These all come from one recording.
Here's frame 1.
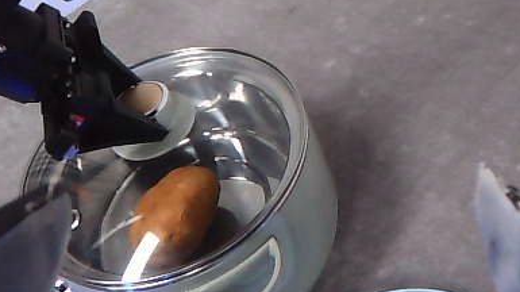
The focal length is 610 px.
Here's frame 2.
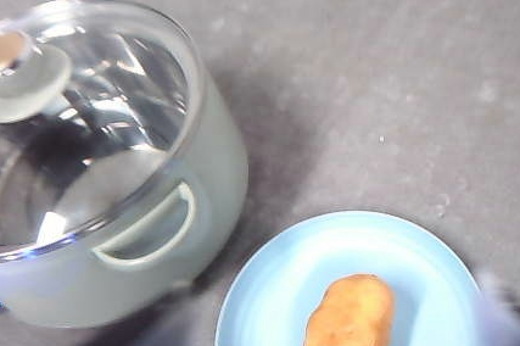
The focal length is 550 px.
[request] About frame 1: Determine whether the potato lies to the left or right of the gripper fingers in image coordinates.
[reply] left
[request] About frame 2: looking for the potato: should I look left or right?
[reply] right
